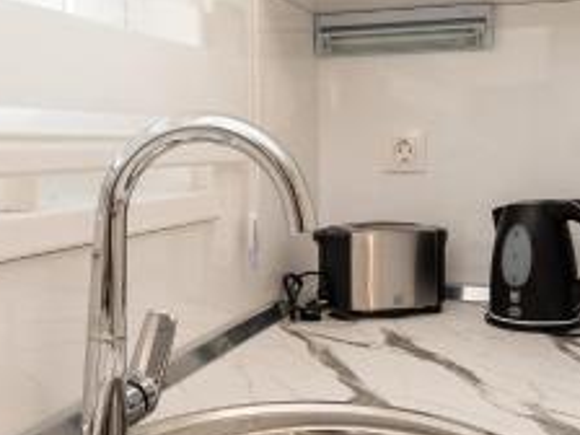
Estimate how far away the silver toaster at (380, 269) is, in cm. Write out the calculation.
Opposite edges: (317, 269), (445, 269)
Physical size ~ 22.6 cm
Size in the image = 445 - 317 = 128 px
Focal length ~ 820 px
Depth = focal length * physical size / size in the image = 820 * 22.6 / 128 = 144.8 cm
